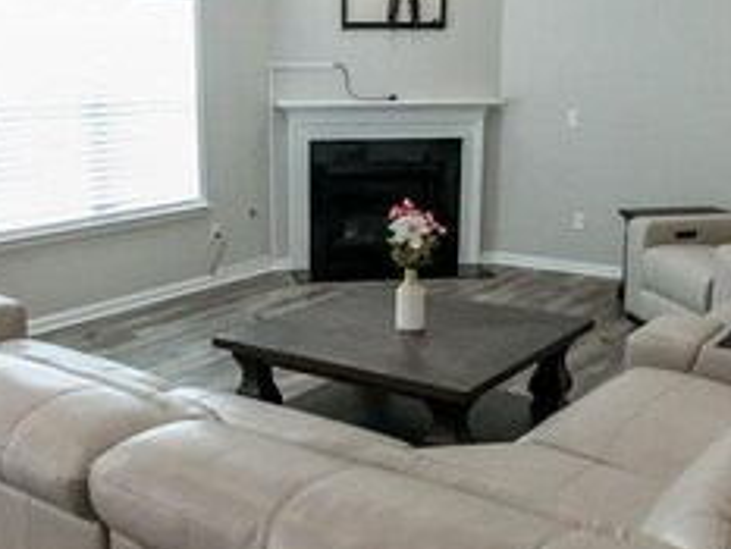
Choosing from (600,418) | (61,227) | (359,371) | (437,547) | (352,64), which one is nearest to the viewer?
(437,547)

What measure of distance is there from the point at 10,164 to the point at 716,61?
4.33m

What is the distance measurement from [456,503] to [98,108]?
177 inches

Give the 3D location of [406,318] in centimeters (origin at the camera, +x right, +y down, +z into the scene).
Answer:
(15, 17, 363)

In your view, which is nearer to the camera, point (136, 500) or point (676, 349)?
point (136, 500)

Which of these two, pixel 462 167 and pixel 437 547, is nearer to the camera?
pixel 437 547

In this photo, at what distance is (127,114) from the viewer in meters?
5.41

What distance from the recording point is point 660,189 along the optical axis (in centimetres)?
628

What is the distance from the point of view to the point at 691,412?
2.70 metres

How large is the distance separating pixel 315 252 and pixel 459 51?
5.84ft

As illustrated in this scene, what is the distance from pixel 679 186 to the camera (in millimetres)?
6216

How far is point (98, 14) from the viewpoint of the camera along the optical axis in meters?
5.15

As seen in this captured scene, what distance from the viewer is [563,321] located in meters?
3.80

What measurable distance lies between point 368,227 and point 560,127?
151 centimetres

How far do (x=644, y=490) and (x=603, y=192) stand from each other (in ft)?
14.8

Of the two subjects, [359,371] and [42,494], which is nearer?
[42,494]

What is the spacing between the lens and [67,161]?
5109 millimetres

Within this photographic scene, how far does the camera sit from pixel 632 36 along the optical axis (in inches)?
243

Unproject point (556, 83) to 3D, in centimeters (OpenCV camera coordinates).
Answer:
(130, -134, 649)

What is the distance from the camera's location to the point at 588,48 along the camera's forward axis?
6.34m

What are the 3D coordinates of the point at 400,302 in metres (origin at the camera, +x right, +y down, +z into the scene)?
(0.12, 0.11, 3.66)

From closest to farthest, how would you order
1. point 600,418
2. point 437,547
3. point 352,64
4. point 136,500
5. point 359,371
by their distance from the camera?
point 437,547 < point 136,500 < point 600,418 < point 359,371 < point 352,64

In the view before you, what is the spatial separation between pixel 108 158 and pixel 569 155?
3.20 meters
